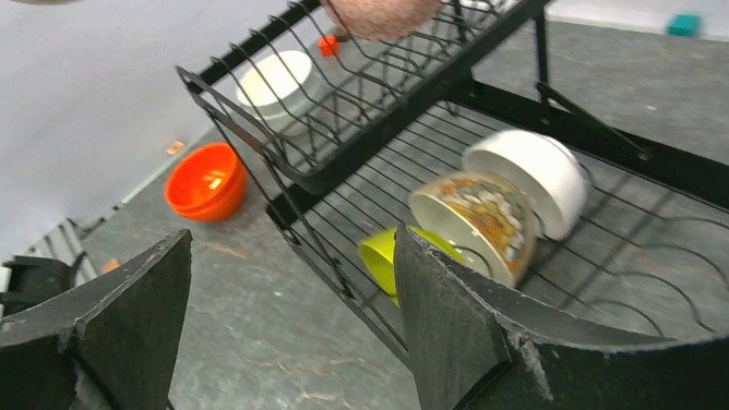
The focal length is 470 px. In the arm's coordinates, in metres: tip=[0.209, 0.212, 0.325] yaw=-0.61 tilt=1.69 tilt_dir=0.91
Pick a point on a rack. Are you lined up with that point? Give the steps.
Rack: at (650, 270)
Spot straight below the gripper: below the image
Error right in the image: about 0.197 m
Error up in the image: about 0.139 m
Image right, in the arm's axes = (cos(yaw), sin(yaw)) = (cos(-0.61), sin(-0.61)) = (0.820, -0.573)
Image up, in the arm's axes = (-sin(yaw), cos(yaw)) = (0.573, 0.820)
Move = error right * image right + error up * image up = 0.197 * (0.820, -0.573) + 0.139 * (0.573, 0.820) = (0.241, 0.001) m
New position = tip + move = (0.209, 0.212) + (0.241, 0.001) = (0.450, 0.213) m
Length of the move = sqrt(0.241^2 + 0.001^2) = 0.241 m
Lined up (within 0.02 m)? 0.241 >= 0.02, so no
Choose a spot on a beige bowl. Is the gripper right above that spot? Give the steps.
Beige bowl: at (470, 206)
Spot straight below the gripper: below the image
Error right in the image: about 0.070 m
Error up in the image: about 0.157 m
Image right, in the arm's axes = (cos(yaw), sin(yaw)) = (cos(-0.61), sin(-0.61)) = (0.820, -0.573)
Image up, in the arm's axes = (-sin(yaw), cos(yaw)) = (0.573, 0.820)
Move = error right * image right + error up * image up = 0.070 * (0.820, -0.573) + 0.157 * (0.573, 0.820) = (0.147, 0.089) m
New position = tip + move = (0.209, 0.212) + (0.147, 0.089) = (0.356, 0.301) m
Length of the move = sqrt(0.147^2 + 0.089^2) = 0.172 m
Lined up (within 0.02 m)? 0.172 >= 0.02, so no
